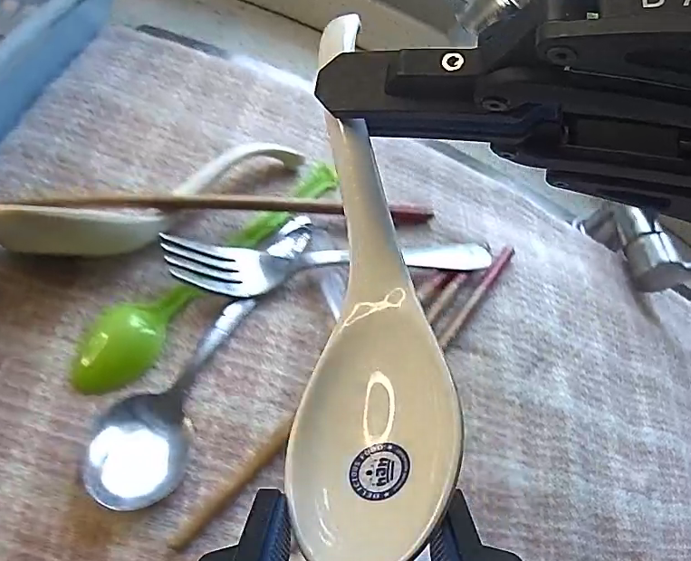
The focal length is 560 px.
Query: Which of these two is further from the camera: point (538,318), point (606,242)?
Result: Point (606,242).
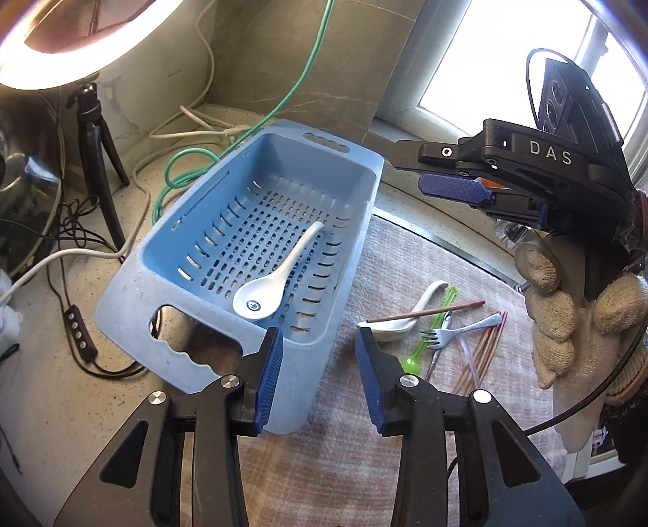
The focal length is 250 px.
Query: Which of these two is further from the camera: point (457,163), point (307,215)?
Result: Point (307,215).
